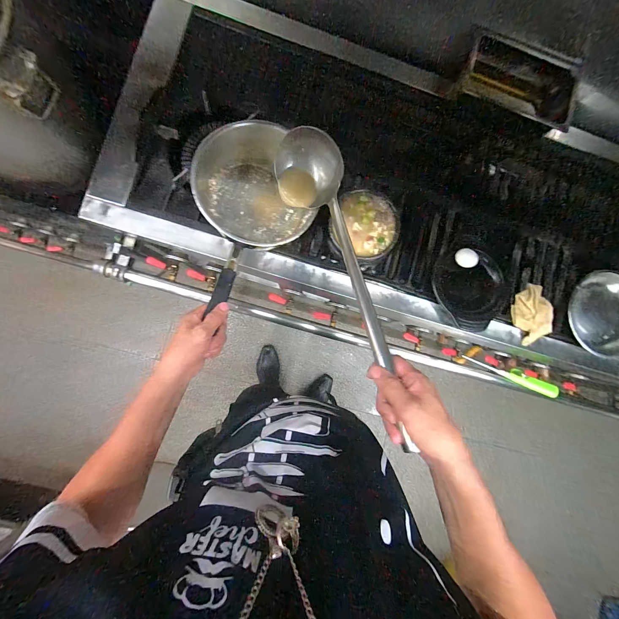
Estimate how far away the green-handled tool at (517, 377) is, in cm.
75.3
